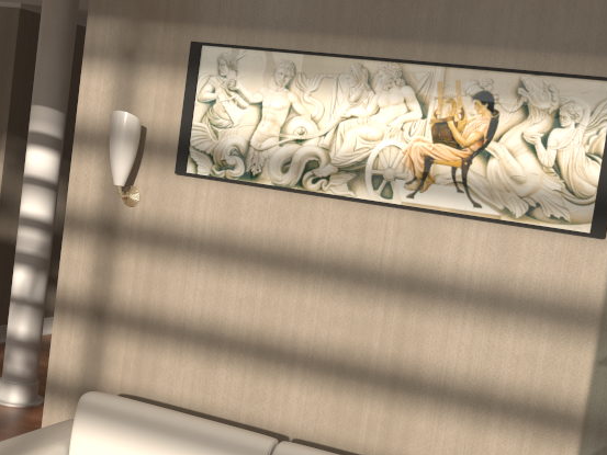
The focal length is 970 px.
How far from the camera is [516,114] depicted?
3.13m

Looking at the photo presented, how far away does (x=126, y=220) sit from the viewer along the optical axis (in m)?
3.70

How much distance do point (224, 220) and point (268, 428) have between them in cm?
77

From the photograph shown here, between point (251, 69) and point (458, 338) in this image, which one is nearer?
point (458, 338)

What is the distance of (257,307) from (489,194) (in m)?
0.92

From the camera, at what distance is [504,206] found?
124 inches

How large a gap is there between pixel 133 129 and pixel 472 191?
1245mm

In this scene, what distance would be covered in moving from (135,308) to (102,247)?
28 centimetres

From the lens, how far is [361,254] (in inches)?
132

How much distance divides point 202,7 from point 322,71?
0.54m

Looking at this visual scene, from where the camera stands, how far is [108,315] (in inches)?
147

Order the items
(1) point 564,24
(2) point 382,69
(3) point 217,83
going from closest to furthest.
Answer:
(1) point 564,24
(2) point 382,69
(3) point 217,83

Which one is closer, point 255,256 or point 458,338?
point 458,338

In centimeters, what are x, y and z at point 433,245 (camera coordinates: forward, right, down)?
(325, 43, 6)

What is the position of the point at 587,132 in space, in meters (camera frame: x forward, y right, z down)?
(3.05, 0.87, -0.29)

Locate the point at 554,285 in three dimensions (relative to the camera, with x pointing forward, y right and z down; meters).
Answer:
(3.10, 0.79, 0.18)

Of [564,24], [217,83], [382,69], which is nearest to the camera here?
[564,24]

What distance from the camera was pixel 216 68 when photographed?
3.53 meters

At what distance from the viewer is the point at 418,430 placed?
3280mm

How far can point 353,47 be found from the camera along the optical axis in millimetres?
3342

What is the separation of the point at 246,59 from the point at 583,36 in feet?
3.77

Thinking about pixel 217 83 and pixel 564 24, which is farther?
pixel 217 83

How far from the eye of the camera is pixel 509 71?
3124 millimetres
